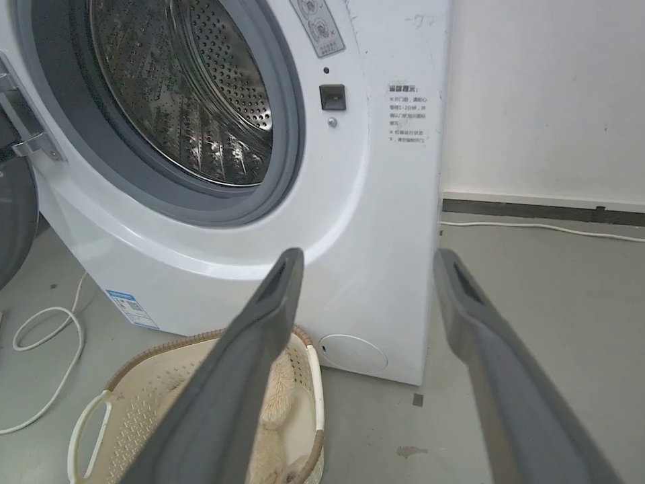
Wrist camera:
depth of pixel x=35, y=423 About 63.6 cm
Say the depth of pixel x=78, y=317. About 83.1 cm
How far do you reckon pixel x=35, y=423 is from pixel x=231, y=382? About 82.3 cm
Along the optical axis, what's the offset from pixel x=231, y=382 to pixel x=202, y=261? About 45.1 cm
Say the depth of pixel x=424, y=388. About 55.2 cm
